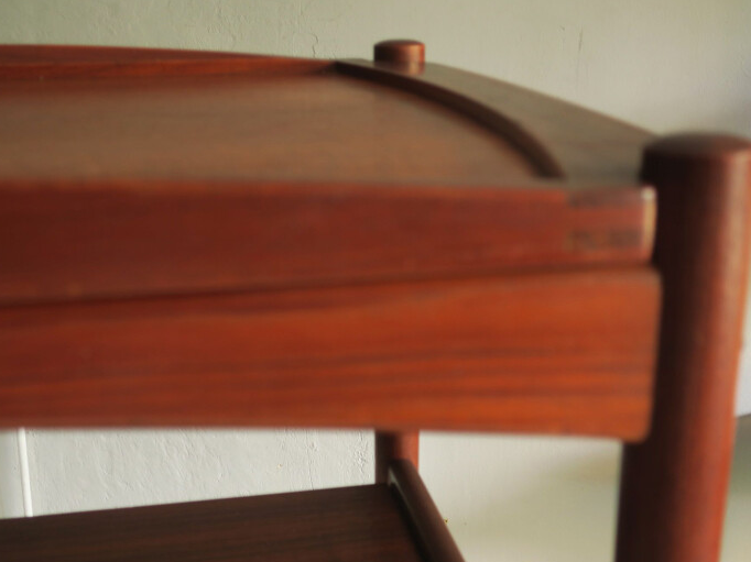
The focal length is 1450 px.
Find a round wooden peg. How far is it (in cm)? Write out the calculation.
Pixel: (400, 52)
Edge pixels: (373, 51), (424, 53)
Apparent span = √((424 - 373)² + (53 - 51)²) = 51 px
Physical span ≈ 3.5 cm
Distance = focal length × physical span / apparent span = 1450 × 3.5 / 51 = 99.5 cm
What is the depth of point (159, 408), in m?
0.625
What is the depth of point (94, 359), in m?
0.619
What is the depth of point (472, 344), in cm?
62.2
